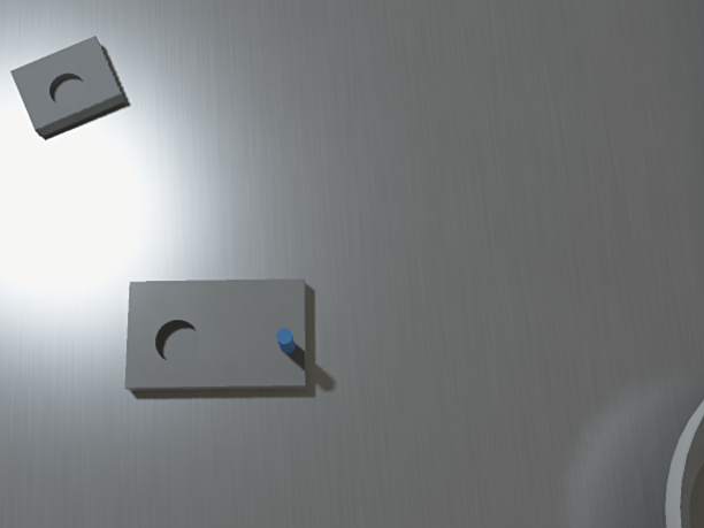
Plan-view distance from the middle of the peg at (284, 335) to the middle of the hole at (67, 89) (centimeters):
22.5
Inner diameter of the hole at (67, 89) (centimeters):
2.3
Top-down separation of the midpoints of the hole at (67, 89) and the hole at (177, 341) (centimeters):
18.6
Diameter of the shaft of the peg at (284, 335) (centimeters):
0.9
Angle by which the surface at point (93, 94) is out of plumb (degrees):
90
